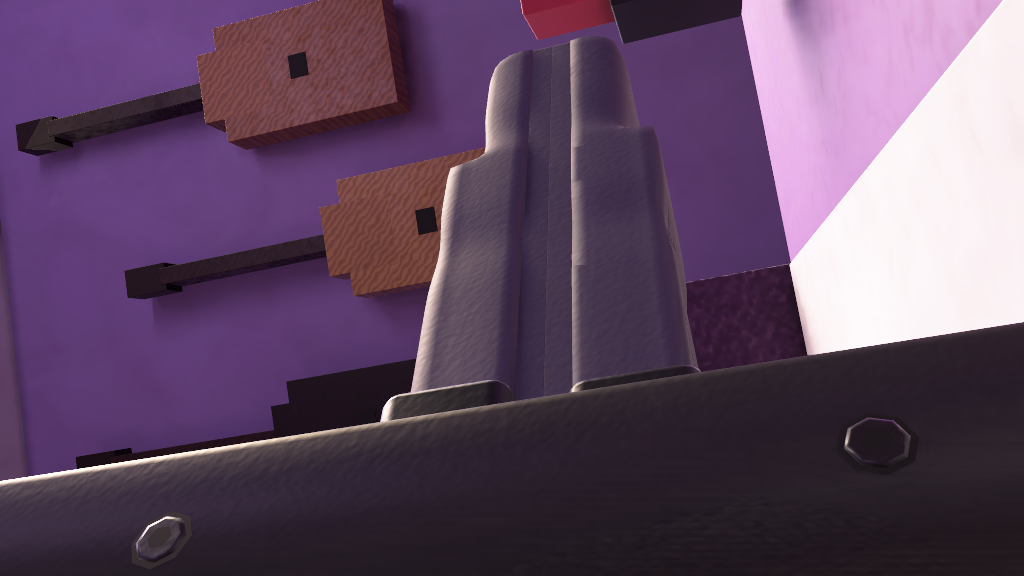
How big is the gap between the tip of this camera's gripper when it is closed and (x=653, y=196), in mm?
48

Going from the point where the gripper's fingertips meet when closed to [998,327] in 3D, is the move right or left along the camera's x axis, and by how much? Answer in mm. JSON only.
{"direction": "right", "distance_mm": 24}

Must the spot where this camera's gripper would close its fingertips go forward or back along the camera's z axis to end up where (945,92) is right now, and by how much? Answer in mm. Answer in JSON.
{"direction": "forward", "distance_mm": 166}

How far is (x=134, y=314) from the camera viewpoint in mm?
4177

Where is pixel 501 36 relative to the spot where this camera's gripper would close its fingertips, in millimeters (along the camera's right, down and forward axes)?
(-53, -1019, 3744)

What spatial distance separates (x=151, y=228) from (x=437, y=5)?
5.306 ft

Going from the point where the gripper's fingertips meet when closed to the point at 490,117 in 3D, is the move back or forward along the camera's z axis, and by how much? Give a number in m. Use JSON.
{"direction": "back", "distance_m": 0.018}

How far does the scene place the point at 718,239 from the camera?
364.6cm

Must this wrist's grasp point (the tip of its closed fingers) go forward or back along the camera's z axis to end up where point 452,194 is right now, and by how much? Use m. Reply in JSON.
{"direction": "back", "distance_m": 0.032}

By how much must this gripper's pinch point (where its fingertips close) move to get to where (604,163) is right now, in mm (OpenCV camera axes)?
(2, 15, -37)

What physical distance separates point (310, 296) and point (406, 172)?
0.718 meters

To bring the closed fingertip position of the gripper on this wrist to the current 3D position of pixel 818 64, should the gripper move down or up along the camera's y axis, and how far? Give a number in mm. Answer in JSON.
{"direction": "up", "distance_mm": 165}

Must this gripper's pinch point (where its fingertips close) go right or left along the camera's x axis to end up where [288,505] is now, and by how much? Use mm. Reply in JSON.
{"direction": "left", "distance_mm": 25}

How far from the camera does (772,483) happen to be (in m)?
0.058

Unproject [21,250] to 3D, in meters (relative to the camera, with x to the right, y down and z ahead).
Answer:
(-2.275, -0.174, 4.327)

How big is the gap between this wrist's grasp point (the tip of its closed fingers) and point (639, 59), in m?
3.754

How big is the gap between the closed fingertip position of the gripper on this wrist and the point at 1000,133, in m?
0.179

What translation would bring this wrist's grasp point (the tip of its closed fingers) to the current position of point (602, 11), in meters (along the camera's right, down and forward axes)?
(0.086, -0.260, 0.829)

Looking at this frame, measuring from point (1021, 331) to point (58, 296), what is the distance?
15.437ft

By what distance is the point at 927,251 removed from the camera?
382mm
